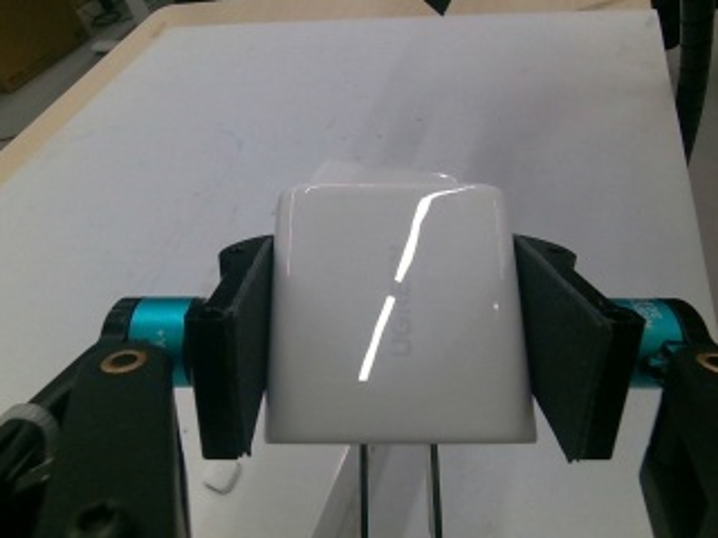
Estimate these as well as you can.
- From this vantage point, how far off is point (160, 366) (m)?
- Approx. 0.070 m
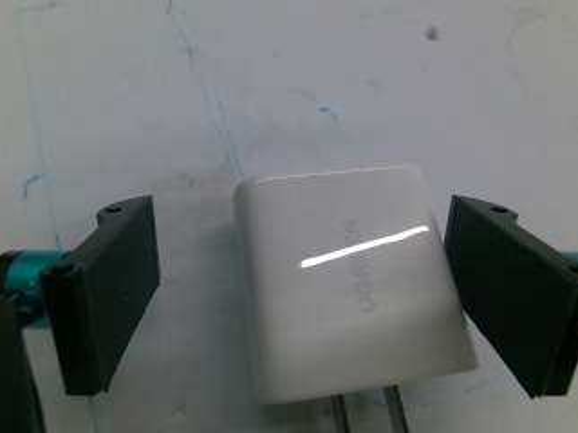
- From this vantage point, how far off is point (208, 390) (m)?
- Approx. 0.096 m
